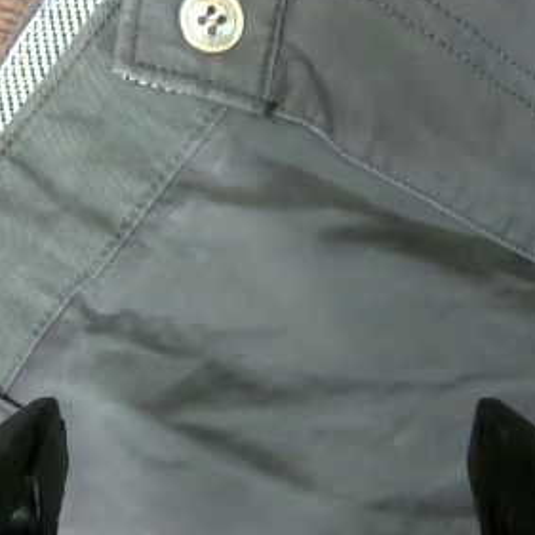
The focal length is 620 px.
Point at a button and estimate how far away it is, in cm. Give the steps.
Position in the image: (210, 10)
Endpoints: (179, 19), (242, 19)
Size in pixels = 242 − 179 = 63 px
Actual size ≈ 1.6 cm
Distance from the camera = focal length × actual size ÷ size in pixels = 620 × 1.6 ÷ 63 = 15.7 cm
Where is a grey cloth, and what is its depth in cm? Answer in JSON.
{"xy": [507, 181], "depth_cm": 18.8}
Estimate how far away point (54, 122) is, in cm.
15.1
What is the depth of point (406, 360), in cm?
19.6
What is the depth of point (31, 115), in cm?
15.0
